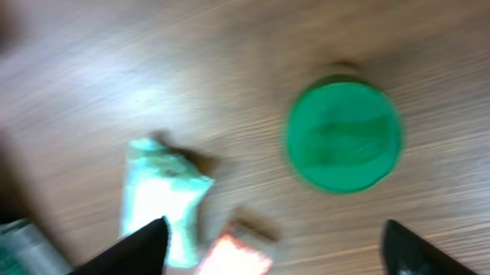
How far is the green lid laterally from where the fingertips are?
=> The left-right offset of the green lid with respect to the end effector is 3.7 cm to the right.
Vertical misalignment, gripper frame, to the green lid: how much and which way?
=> Seen from the wrist camera, the green lid sits off the gripper axis vertically, at 0.7 cm up.
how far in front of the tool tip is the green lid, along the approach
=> The approach depth from the fingertips to the green lid is about 6.6 cm.
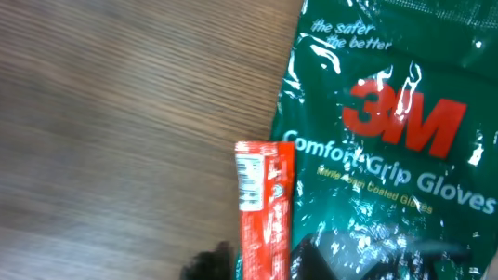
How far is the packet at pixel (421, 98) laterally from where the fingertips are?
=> The left-right offset of the packet at pixel (421, 98) with respect to the end effector is 8.3 cm to the right.
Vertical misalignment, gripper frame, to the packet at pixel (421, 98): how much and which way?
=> Seen from the wrist camera, the packet at pixel (421, 98) sits off the gripper axis vertically, at 2.6 cm up.
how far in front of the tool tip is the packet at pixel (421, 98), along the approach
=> The approach depth from the fingertips to the packet at pixel (421, 98) is about 8.7 cm.
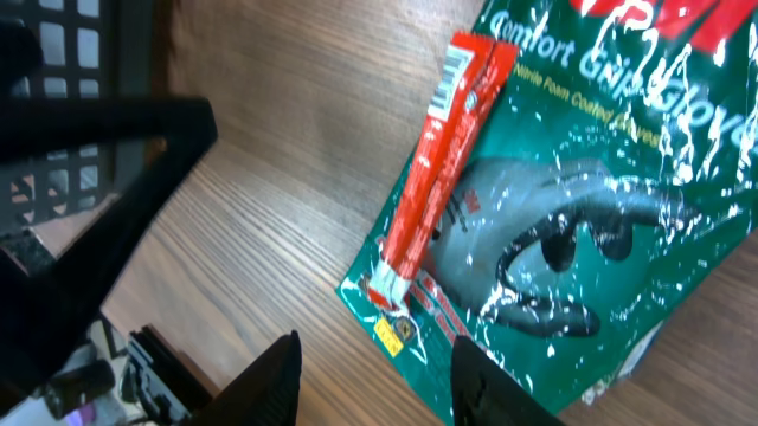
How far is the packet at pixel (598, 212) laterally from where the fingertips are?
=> The left-right offset of the packet at pixel (598, 212) with respect to the end effector is 8.2 cm to the right.
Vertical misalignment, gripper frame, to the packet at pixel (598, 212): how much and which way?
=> Seen from the wrist camera, the packet at pixel (598, 212) sits off the gripper axis vertically, at 1.2 cm up.
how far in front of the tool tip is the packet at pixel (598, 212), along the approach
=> The approach depth from the fingertips to the packet at pixel (598, 212) is about 5.7 cm.
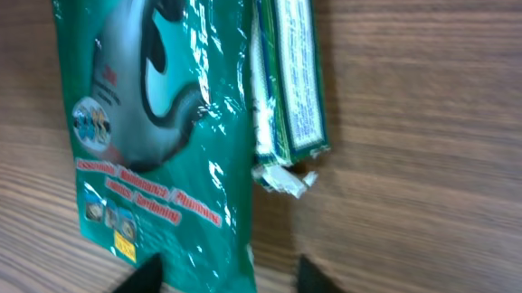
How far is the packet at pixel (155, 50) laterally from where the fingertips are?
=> The left-right offset of the packet at pixel (155, 50) with respect to the end effector is 3.0 cm to the left.
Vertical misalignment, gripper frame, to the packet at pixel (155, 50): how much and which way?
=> Seen from the wrist camera, the packet at pixel (155, 50) sits off the gripper axis vertically, at 6.2 cm up.
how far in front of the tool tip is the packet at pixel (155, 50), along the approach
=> The approach depth from the fingertips to the packet at pixel (155, 50) is about 5.2 cm.
